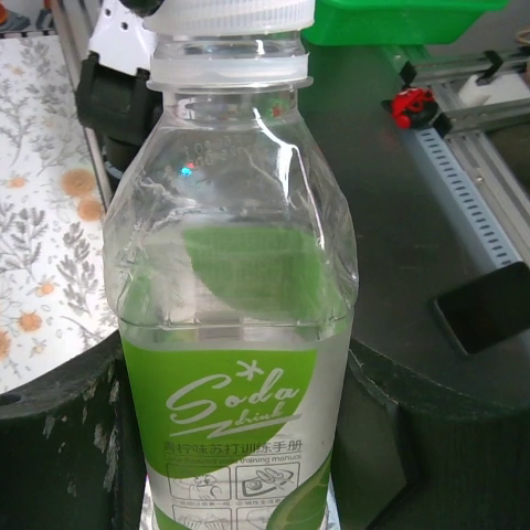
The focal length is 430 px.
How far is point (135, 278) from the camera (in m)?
0.085
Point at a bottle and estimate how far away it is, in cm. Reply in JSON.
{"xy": [231, 265], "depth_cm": 8.2}
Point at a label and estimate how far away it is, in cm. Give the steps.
Position in the image: (239, 422)
Edge pixels: (142, 438), (333, 431)
Apparent span = √((333 - 142)² + (438 - 431)²) = 191 px
True span ≈ 4.5 cm
Depth = focal length × true span / apparent span = 430 × 4.5 / 191 = 10.1 cm
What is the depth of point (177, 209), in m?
0.083
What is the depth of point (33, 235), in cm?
47.1
